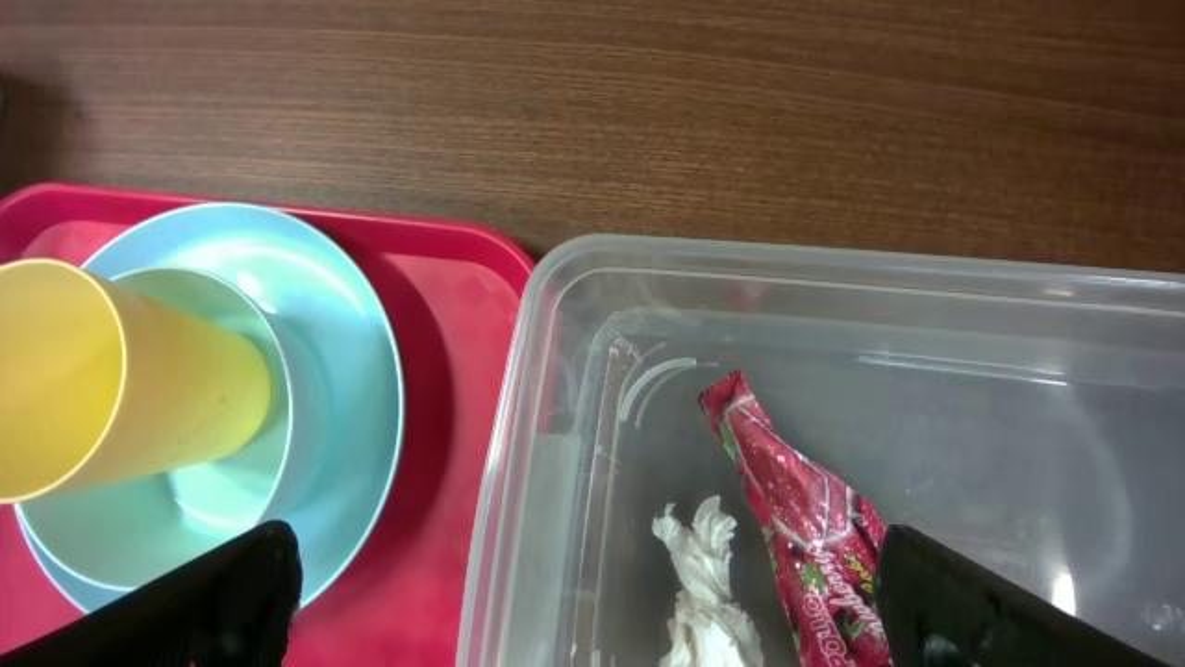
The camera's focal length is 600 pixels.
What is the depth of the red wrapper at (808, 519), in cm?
21.9
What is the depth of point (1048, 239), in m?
0.237
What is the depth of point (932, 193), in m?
0.246
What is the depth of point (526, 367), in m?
0.152
